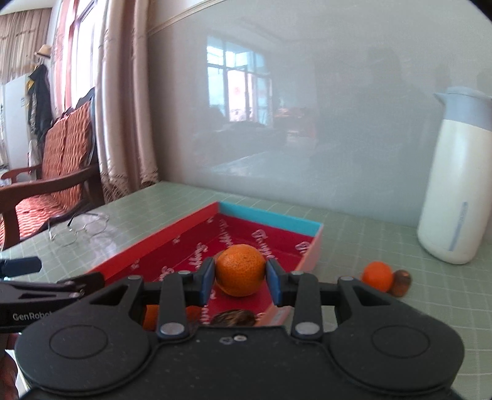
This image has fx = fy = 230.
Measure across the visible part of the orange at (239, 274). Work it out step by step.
Physical size ~ 3.2 cm
Edges: (239, 244), (240, 297)
Size in pixels = sqrt((240 - 239)**2 + (297 - 244)**2) = 53 px
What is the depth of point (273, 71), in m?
0.429
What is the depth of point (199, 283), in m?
0.096
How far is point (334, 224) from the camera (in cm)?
38.5
